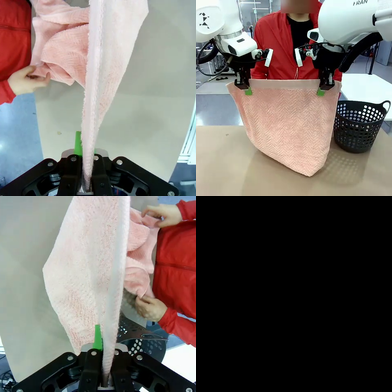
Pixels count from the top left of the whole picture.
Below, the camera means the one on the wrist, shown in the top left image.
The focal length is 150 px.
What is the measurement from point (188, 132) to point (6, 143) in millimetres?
2426

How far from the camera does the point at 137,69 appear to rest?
454 mm

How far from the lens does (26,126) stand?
1.77 metres

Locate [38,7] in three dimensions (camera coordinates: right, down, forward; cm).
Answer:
(-21.8, -34.4, 45.4)

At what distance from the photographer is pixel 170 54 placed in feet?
1.37

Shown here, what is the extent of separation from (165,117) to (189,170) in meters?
1.82

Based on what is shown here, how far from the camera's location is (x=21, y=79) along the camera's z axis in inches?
18.02

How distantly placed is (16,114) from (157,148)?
178.8 centimetres

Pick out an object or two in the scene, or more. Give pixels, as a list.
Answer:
- towel (106, 69)

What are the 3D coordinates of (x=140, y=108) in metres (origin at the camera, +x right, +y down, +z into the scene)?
(0.144, 0.033, 0.487)

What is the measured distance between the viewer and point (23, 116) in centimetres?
173.6

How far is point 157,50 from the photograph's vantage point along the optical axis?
0.42 m

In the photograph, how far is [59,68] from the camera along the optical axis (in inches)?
19.42

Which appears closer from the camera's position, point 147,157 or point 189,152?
point 147,157

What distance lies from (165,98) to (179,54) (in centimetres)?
15.1

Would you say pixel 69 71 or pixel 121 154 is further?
pixel 121 154

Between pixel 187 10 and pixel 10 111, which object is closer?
pixel 187 10

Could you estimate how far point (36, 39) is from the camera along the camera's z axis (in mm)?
493
